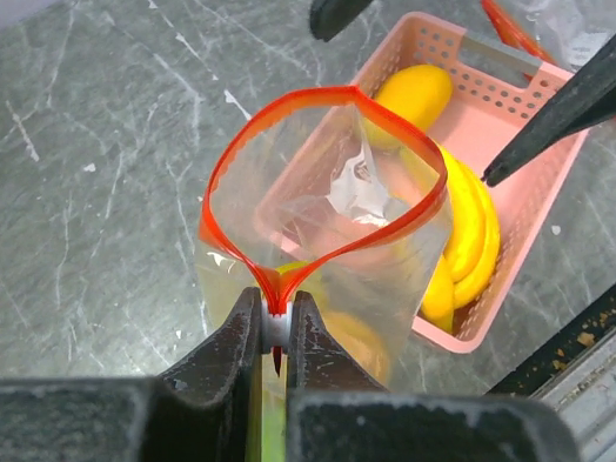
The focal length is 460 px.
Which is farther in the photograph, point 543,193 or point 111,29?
point 111,29

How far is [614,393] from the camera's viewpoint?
40.1 cm

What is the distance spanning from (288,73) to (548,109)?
47.7 cm

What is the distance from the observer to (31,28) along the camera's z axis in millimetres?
601

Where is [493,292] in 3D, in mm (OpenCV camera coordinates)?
(150, 50, 373)

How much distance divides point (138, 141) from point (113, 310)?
0.646ft

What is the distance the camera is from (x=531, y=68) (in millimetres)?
453

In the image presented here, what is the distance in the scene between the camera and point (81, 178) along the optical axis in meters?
0.51

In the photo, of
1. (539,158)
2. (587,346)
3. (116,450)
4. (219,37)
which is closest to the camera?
(116,450)

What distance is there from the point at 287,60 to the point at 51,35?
31.4cm

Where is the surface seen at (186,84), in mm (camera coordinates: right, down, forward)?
(-147, -177, 556)

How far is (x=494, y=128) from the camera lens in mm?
513

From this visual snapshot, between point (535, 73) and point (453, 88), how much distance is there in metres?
0.09

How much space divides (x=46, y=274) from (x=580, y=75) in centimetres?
49.0

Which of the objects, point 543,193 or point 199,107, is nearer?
point 543,193

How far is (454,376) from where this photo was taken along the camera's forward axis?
0.41 meters

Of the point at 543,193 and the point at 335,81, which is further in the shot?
the point at 335,81

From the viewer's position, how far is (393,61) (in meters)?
0.50

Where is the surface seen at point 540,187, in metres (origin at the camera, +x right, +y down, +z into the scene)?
(0.219, -0.041, 0.435)

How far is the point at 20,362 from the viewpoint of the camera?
42.8cm

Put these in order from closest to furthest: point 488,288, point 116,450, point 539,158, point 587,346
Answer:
point 116,450, point 488,288, point 587,346, point 539,158

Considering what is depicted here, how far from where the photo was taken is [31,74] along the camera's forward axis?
1.869ft

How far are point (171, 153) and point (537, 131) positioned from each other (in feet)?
1.50
